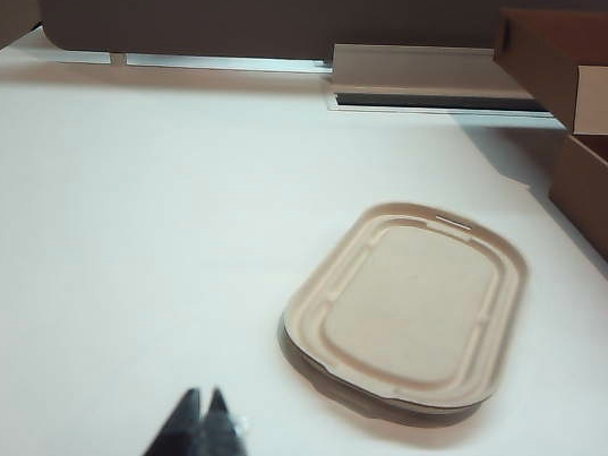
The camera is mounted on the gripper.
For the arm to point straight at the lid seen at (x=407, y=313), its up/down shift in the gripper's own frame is 0.14 metres down.
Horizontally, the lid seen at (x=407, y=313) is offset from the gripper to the right.
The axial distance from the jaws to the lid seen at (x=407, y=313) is 0.19 metres.
